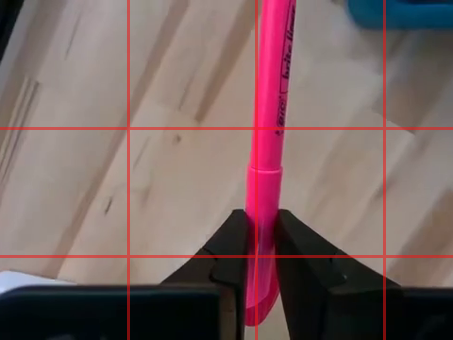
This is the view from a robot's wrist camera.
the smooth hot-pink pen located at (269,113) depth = 9.0 centimeters
